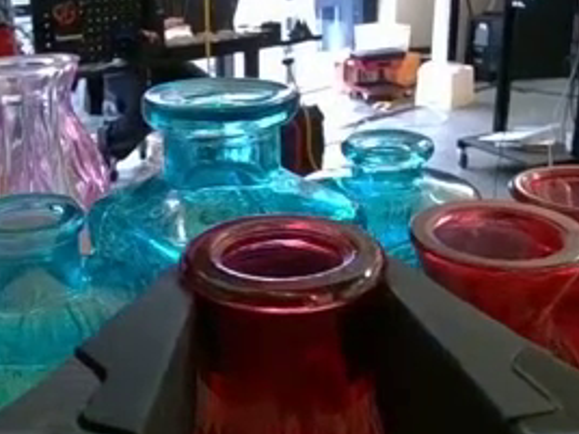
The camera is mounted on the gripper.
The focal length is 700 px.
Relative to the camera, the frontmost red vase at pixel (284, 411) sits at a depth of ten centimetres.
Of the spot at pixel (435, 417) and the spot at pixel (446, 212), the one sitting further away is the spot at pixel (446, 212).
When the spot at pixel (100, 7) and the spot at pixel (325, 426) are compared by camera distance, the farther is the spot at pixel (100, 7).
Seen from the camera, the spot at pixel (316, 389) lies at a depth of ten centimetres.
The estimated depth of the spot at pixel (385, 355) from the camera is ten centimetres.
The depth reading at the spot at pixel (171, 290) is nine centimetres.
